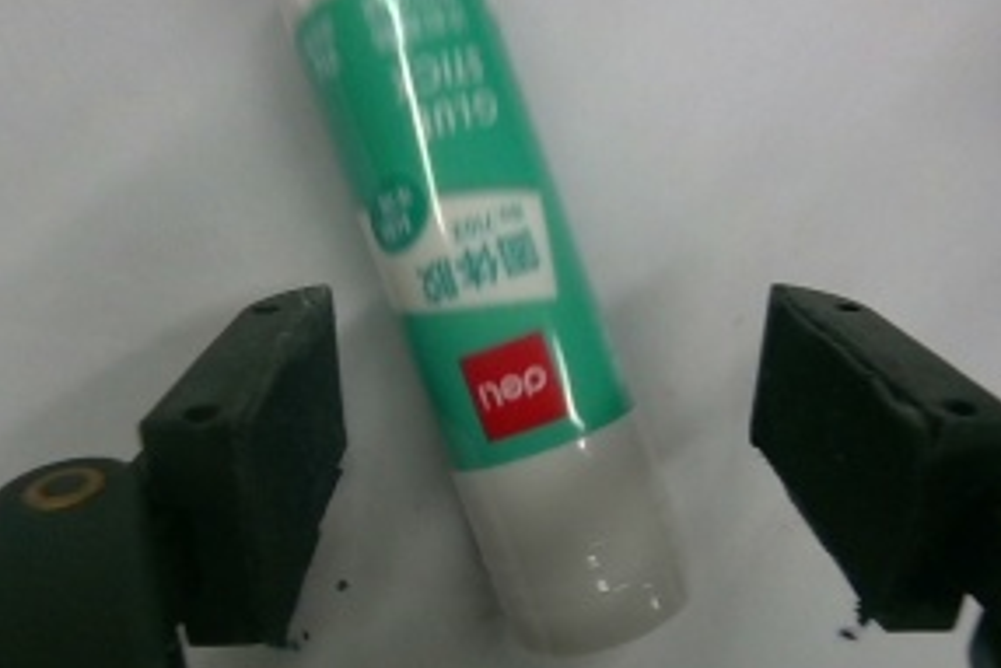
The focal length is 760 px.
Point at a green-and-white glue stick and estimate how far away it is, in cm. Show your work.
Location: (393, 29)
Opposite edges: (405, 323), (579, 261)
Size in pixels = sqrt((579 - 405)**2 + (323 - 261)**2) = 185 px
Actual size ~ 2.2 cm
Distance = focal length * actual size / size in pixels = 760 * 2.2 / 185 = 9.0 cm
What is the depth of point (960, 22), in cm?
12.7
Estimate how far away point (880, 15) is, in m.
0.124
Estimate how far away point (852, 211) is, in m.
0.124
